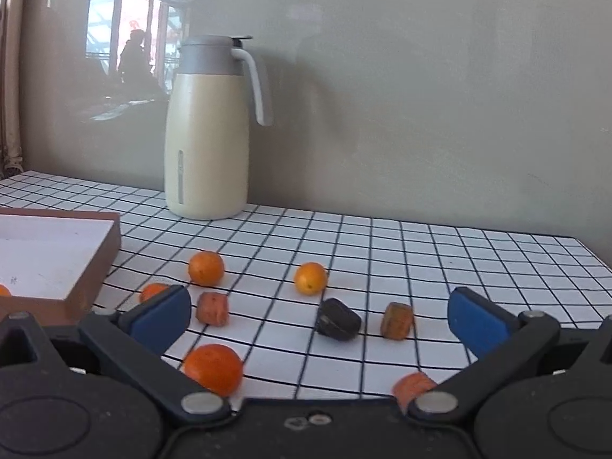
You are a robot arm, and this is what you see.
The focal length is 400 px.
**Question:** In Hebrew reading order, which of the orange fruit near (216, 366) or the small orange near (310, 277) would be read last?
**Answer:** the orange fruit

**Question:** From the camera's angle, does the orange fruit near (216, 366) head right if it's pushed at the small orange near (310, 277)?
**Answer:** yes

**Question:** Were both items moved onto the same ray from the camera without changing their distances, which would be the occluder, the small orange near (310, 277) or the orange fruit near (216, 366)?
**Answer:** the orange fruit

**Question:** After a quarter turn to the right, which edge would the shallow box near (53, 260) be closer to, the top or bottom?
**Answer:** top

